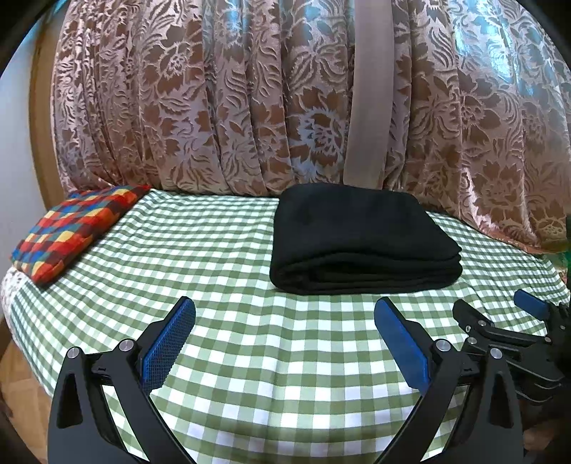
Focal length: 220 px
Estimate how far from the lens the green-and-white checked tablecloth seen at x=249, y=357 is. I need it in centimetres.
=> 20.7 centimetres
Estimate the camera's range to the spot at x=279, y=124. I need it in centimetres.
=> 42.3 centimetres
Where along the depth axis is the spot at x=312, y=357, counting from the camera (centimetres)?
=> 20.8 centimetres
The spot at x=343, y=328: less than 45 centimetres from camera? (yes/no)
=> Yes
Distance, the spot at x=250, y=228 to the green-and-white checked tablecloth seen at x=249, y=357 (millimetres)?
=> 266 millimetres
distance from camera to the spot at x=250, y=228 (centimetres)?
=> 42.8 centimetres
